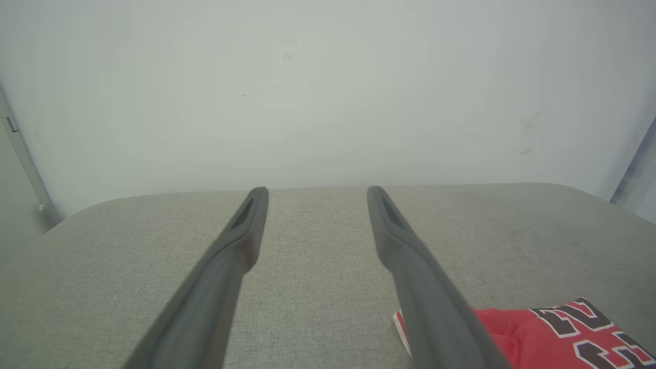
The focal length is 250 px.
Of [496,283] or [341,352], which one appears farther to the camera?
[496,283]

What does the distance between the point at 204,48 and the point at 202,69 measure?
0.046 metres

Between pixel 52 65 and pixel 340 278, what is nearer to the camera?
pixel 340 278

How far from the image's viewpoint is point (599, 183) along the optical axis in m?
0.902

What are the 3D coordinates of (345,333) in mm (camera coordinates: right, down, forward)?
(16, 149, 234)

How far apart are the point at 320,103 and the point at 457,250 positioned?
461 mm

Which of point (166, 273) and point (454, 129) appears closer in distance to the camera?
point (166, 273)

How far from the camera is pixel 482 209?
17.59 inches

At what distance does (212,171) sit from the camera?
681 millimetres

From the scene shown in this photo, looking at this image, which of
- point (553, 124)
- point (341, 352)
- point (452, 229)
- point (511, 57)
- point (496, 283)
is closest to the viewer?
point (341, 352)

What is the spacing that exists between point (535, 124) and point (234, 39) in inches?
34.72

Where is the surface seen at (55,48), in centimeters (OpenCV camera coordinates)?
(-60.0, -27.6, 51.7)

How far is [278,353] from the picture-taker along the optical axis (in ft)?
0.705

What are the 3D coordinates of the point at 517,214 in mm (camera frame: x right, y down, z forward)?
(331, 70, 432)

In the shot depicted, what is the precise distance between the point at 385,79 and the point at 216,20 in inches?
16.31

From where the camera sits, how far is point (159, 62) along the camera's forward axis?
56.0cm

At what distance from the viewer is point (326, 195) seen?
0.479 metres

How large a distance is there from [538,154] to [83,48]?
4.166ft

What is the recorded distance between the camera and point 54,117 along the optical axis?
0.574 metres

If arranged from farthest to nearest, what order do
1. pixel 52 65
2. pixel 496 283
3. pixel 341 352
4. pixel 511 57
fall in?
pixel 511 57, pixel 52 65, pixel 496 283, pixel 341 352

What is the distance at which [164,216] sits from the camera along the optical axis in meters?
0.403

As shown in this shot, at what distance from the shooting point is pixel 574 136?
31.28 inches

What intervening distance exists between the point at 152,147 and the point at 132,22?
0.283 m
